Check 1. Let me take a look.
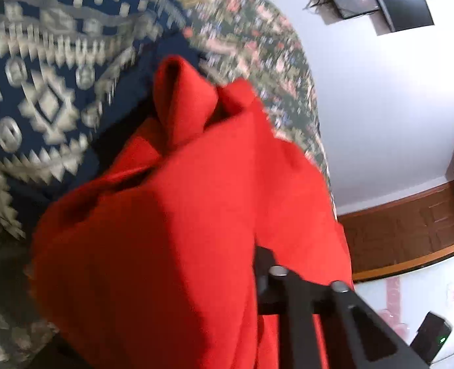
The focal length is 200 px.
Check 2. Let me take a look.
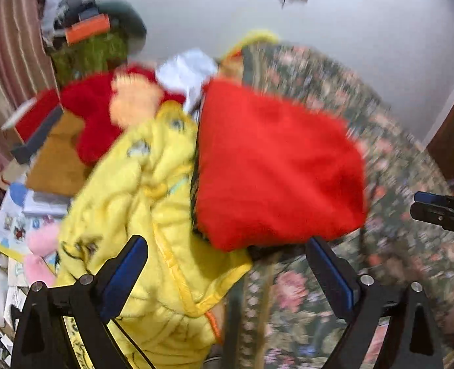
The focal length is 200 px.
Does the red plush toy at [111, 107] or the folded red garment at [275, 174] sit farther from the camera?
red plush toy
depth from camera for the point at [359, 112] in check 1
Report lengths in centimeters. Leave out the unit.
125
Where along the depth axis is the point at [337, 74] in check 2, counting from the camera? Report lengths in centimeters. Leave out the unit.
56
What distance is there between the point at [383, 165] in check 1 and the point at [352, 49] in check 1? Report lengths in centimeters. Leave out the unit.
119
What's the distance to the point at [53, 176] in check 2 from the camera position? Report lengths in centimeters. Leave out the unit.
33
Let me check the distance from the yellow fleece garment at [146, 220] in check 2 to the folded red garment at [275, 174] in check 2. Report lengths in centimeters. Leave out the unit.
17
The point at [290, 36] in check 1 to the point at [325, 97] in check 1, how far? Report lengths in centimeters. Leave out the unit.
105
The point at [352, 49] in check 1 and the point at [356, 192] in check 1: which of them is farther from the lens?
point at [356, 192] in check 1
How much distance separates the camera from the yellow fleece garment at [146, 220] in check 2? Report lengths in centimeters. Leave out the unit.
24
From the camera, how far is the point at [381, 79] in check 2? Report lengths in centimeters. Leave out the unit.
117
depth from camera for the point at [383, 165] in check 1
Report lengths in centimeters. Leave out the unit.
155
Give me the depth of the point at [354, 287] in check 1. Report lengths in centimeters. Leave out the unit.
104
